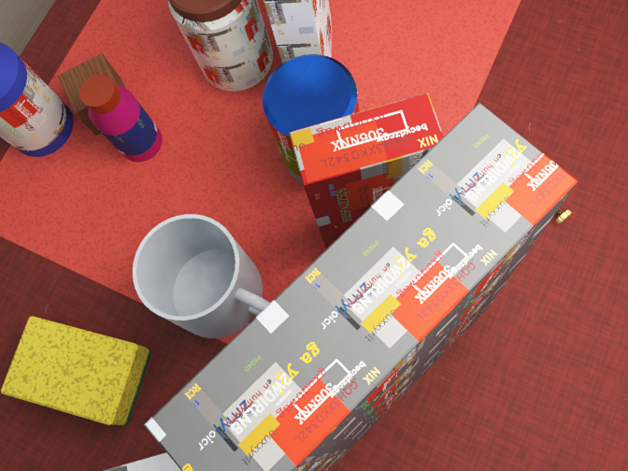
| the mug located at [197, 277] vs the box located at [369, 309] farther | the mug |
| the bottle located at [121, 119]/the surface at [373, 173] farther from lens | the bottle located at [121, 119] |
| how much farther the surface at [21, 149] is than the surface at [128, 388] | 8.8 cm |
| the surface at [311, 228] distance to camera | 58.2 cm |
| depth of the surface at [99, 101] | 53.3 cm |
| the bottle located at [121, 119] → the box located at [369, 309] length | 36.5 cm |
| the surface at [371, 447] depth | 52.2 cm |
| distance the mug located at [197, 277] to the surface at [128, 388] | 11.0 cm |
